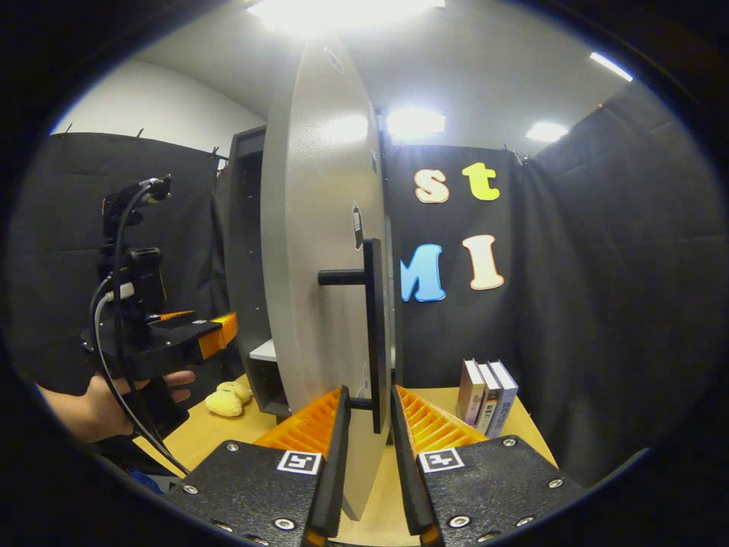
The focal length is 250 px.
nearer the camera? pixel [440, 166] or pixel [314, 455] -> pixel [314, 455]
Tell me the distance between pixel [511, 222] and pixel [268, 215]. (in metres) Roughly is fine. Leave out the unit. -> 1.27
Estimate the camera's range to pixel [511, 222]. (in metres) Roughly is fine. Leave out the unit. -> 1.06
